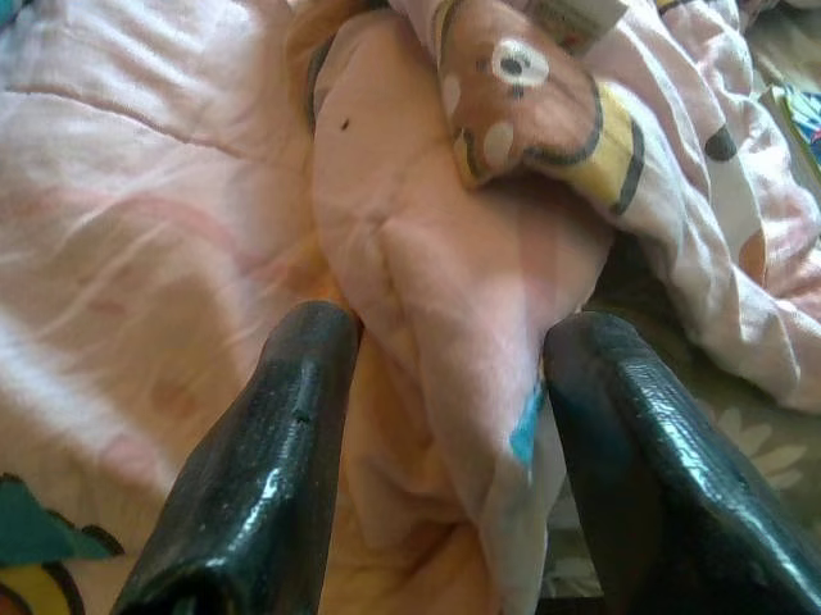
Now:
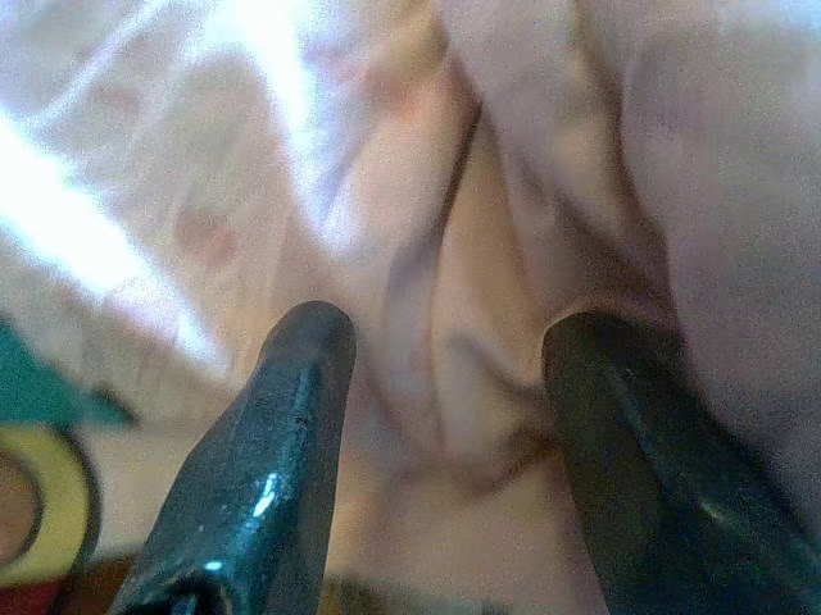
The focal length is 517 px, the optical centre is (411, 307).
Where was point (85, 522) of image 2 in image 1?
out of view
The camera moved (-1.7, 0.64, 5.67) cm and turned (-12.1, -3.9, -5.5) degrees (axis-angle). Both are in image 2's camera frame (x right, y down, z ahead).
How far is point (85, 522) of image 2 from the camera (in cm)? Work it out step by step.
Match in image 1: out of view, so can't triangulate
Estimated depth ≈ 13.9 cm
